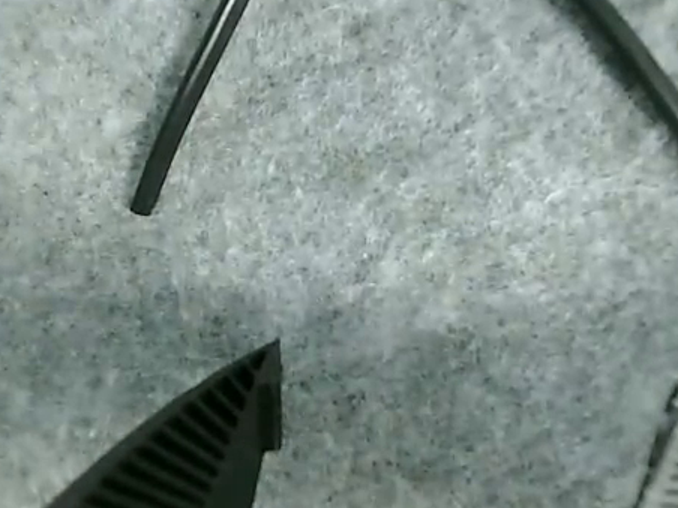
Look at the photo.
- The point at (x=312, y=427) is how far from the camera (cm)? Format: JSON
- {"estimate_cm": 15.0}
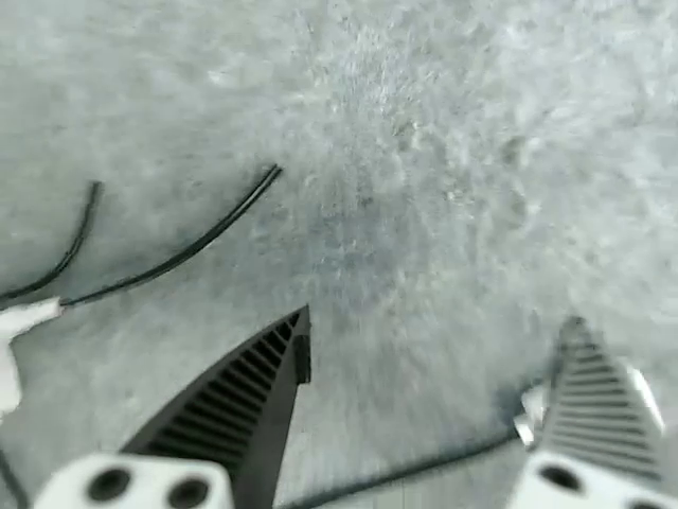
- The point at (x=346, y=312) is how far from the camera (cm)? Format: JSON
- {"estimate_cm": 22.4}
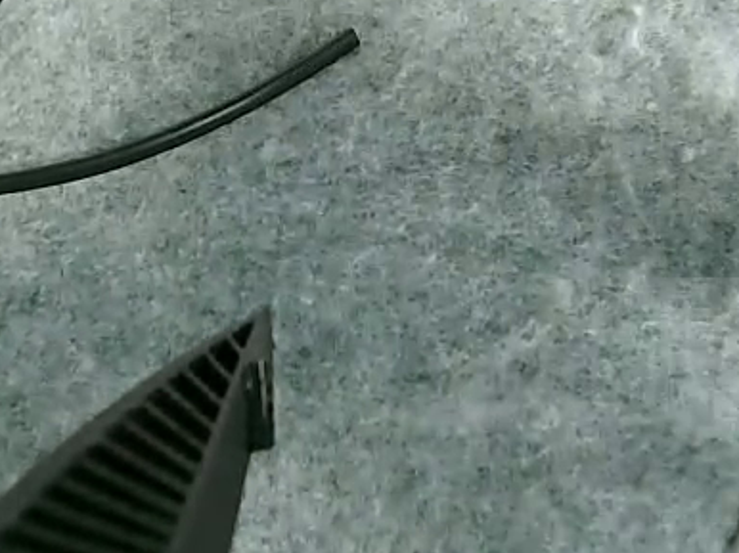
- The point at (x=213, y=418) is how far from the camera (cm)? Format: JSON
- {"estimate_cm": 11.1}
